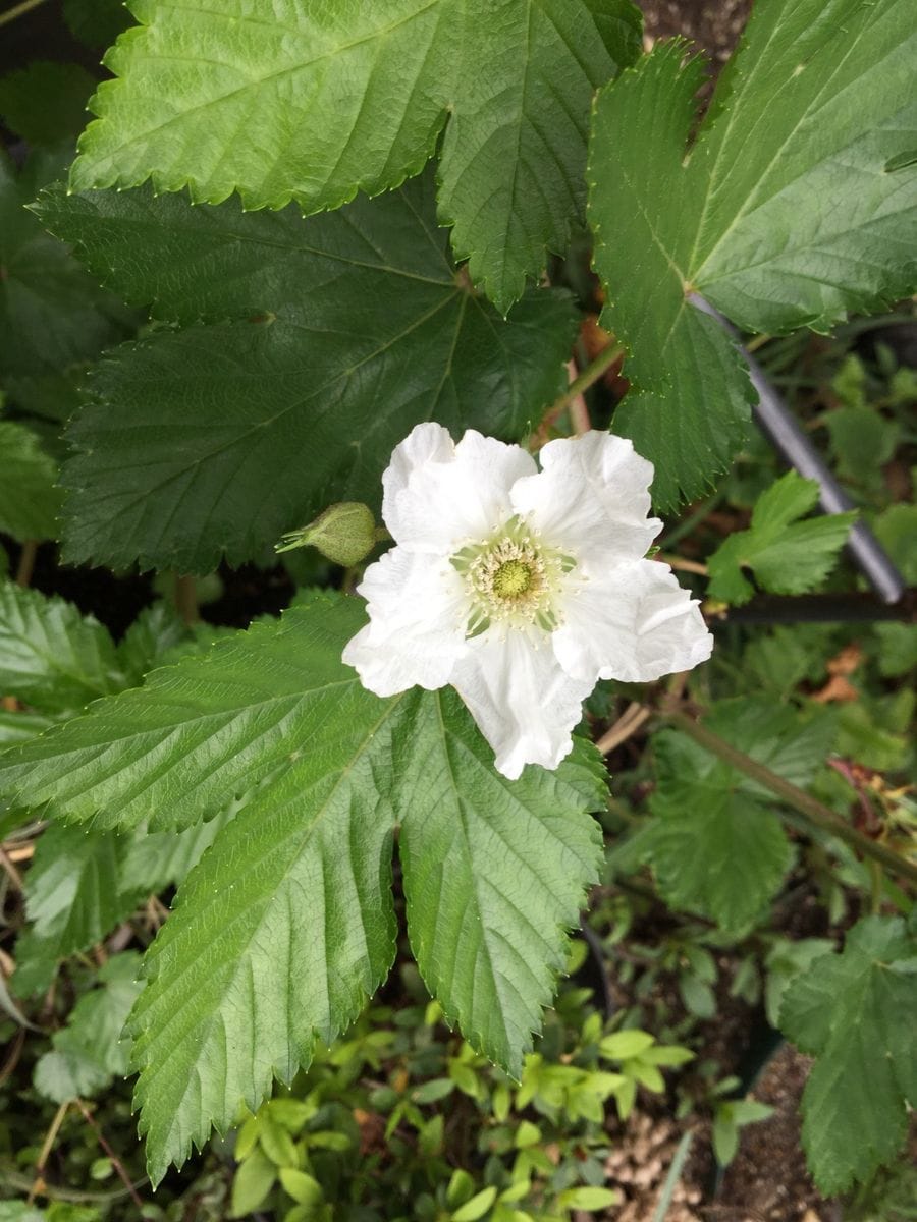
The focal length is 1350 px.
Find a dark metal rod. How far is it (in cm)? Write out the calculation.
Position in the image: (814, 469)
Opposite edges: (695, 293), (898, 599)
Apparent size = √((898 − 695)² + (599 − 293)²) = 367 px
Actual size ≈ 9.0 cm
Distance = focal length × actual size / apparent size = 1350 × 9.0 / 367 = 33.1 cm
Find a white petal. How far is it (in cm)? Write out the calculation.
Position in the image: (631, 625)
Opposite edges: (552, 634), (702, 618)
Apparent size = √((702 − 552)² + (634 − 618)²) = 151 px
Actual size ≈ 2.6 cm
Distance = focal length × actual size / apparent size = 1350 × 2.6 / 151 = 23.2 cm
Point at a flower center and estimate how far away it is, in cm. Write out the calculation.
Position in the image: (511, 579)
Opposite edges: (451, 558), (556, 595)
Apparent size = √((556 − 451)² + (595 − 558)²) = 111 px
Actual size ≈ 2.1 cm
Distance = focal length × actual size / apparent size = 1350 × 2.1 / 111 = 25.5 cm
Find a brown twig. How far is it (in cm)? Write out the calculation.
Position in the image: (110, 1154)
Opposite edges: (77, 1099), (142, 1208)
Apparent size = √((142 − 77)² + (1208 − 1099)²) = 127 px
Actual size ≈ 3.5 cm
Distance = focal length × actual size / apparent size = 1350 × 3.5 / 127 = 37.2 cm
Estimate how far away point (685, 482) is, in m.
0.26
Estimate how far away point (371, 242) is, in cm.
27.0
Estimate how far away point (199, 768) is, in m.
0.24
